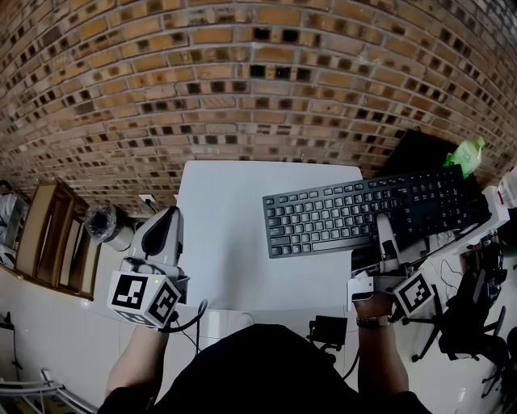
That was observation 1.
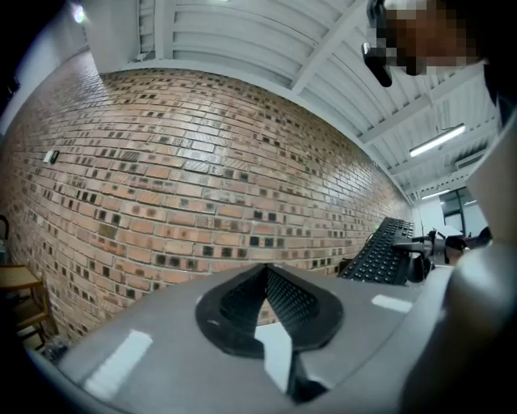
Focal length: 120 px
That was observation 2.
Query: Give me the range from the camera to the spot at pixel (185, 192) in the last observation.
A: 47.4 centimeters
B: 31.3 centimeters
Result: A
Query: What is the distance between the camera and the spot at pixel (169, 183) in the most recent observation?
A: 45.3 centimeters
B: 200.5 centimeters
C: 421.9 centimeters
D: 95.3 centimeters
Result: A
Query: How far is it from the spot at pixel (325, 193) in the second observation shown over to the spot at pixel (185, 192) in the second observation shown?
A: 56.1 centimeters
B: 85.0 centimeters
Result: B
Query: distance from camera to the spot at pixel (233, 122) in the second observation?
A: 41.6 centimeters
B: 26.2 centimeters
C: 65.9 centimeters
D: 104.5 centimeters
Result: C
